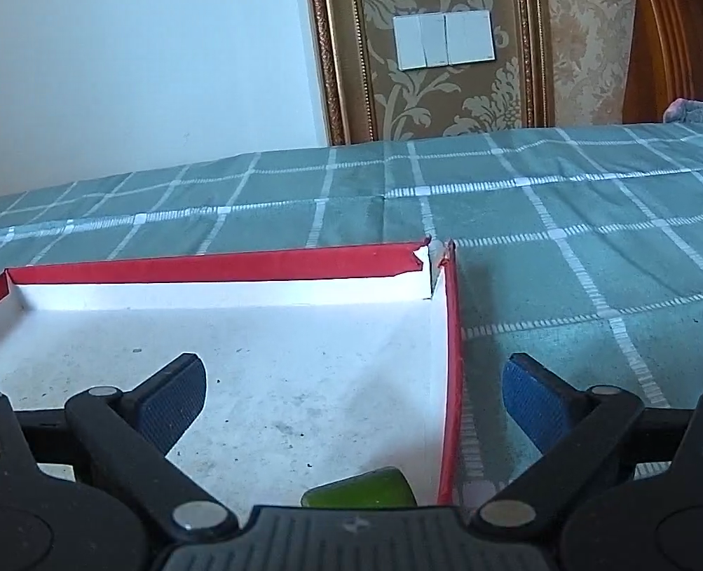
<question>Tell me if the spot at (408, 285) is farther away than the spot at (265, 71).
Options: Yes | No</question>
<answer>No</answer>
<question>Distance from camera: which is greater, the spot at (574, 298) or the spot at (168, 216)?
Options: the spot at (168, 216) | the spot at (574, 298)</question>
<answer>the spot at (168, 216)</answer>
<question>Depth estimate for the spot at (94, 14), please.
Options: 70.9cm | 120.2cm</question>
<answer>70.9cm</answer>
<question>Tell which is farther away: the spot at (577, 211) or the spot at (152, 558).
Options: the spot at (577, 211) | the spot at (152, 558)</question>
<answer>the spot at (577, 211)</answer>
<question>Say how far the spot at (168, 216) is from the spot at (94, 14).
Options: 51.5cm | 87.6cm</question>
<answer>51.5cm</answer>
